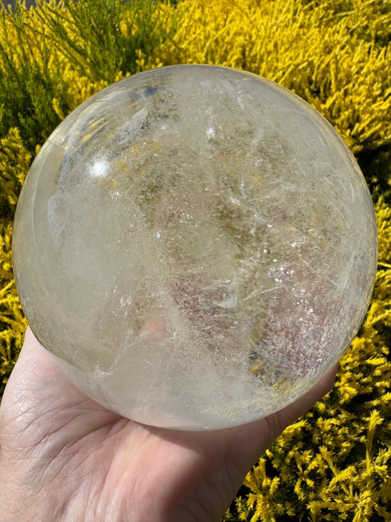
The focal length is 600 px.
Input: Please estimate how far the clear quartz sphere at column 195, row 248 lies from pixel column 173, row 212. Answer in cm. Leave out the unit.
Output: 1.6
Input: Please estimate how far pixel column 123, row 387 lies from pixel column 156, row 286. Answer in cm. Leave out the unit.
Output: 4.7
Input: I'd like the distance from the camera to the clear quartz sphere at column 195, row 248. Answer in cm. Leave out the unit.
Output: 22.8
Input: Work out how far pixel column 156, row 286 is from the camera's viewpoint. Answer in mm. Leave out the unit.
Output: 228
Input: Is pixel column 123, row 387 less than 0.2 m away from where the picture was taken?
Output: No
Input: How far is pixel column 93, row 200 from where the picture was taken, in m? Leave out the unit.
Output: 0.236
